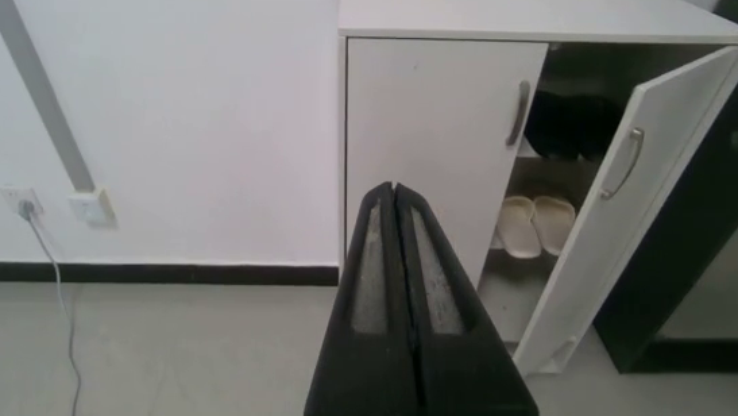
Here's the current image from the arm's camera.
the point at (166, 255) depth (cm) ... 116.8
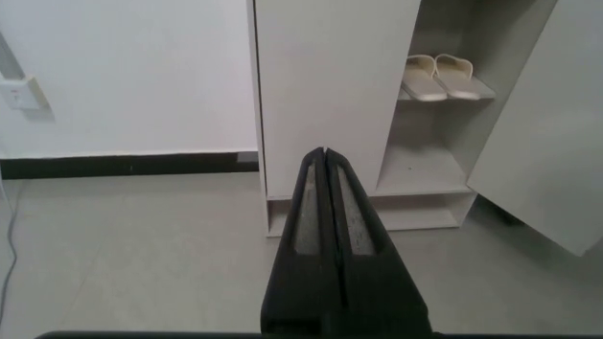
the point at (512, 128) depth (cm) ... 64.1
